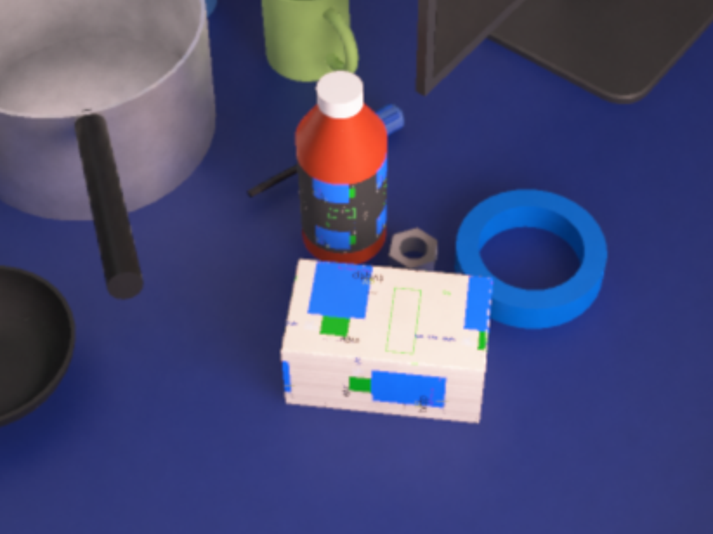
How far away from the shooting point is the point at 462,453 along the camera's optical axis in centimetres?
93.7

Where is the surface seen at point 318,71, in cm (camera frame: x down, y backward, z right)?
(-15.6, -113.5, -3.1)

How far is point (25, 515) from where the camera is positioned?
0.91m

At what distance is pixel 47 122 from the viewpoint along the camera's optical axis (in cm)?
96.8

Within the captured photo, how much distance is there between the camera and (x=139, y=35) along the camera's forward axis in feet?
3.81

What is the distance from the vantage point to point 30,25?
3.734 feet

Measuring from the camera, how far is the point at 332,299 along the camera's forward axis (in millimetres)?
932

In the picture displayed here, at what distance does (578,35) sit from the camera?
3.793ft

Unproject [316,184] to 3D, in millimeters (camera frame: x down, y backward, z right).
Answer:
(-56, -964, -27)

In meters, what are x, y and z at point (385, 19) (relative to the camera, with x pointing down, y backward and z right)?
(-0.207, -1.184, 0.025)

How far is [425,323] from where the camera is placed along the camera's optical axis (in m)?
0.92

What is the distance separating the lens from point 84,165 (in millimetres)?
934
